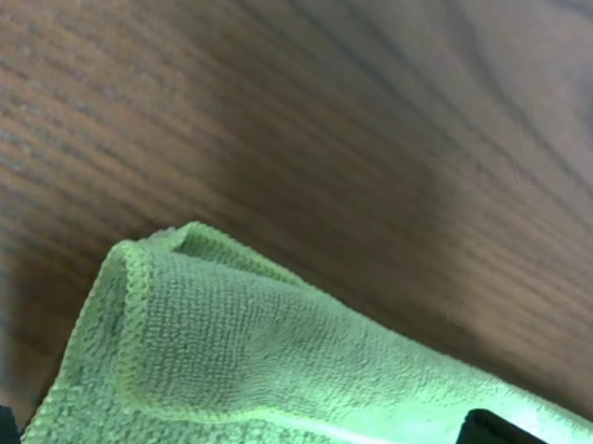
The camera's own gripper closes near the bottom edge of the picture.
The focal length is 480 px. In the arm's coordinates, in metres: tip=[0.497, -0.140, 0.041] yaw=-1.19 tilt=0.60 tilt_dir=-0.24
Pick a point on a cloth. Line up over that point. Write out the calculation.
Cloth: at (247, 410)
Spot straight below the gripper: (186, 396)
Error right in the picture ≈ 0.019 m
Error up in the picture ≈ -0.007 m
Picture right, in the arm's axes = (cos(yaw), sin(yaw)) = (cos(-1.19), sin(-1.19)) = (0.372, -0.928)
Picture up, in the arm's axes = (-sin(yaw), cos(yaw)) = (0.928, 0.372)
Move = error right × picture right + error up × picture up = 0.019 × (0.372, -0.928) + (-0.007) × (0.928, 0.372) = (0.001, -0.020) m
New position = tip + move = (0.497, -0.140) + (0.001, -0.020) = (0.498, -0.160) m
Length of the move = √(0.001² + (-0.020)²) = 0.02002 m
Lined up before moving (within 0.02 m)? 0.02002 ≥ 0.02, so no
